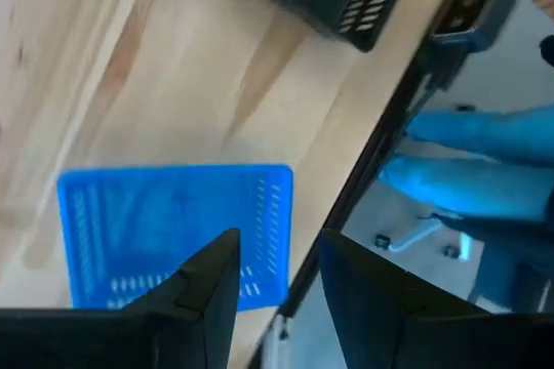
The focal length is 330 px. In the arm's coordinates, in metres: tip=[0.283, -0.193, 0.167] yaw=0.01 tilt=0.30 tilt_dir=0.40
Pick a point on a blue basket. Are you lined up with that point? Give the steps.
Blue basket: at (176, 231)
Going straight down, the gripper lands at: (207, 161)
Gap right in the image ≈ -0.030 m
Gap up in the image ≈ -0.058 m
Image right, in the arm's axes = (cos(yaw), sin(yaw)) = (cos(0.01), sin(0.01)) = (1.000, 0.010)
Image up, in the arm's axes = (-sin(yaw), cos(yaw)) = (-0.010, 1.000)
Move = gap right × image right + gap up × image up = -0.030 × (1.000, 0.010) + (-0.058) × (-0.010, 1.000) = (-0.029, -0.058) m
Target = tip + move = (0.283, -0.193) + (-0.029, -0.058) = (0.254, -0.251) m
Distance to move = √((-0.029)² + (-0.058)²) = 0.065 m
Lined up (within 0.02 m)? 0.065 ≥ 0.02, so no
